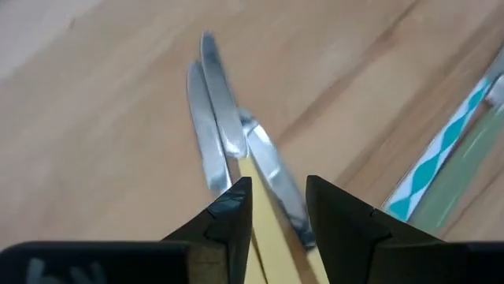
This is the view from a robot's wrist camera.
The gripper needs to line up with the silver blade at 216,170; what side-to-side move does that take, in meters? Left by 0.035 meters
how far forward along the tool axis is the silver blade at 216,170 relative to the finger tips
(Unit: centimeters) 5.4 centimeters
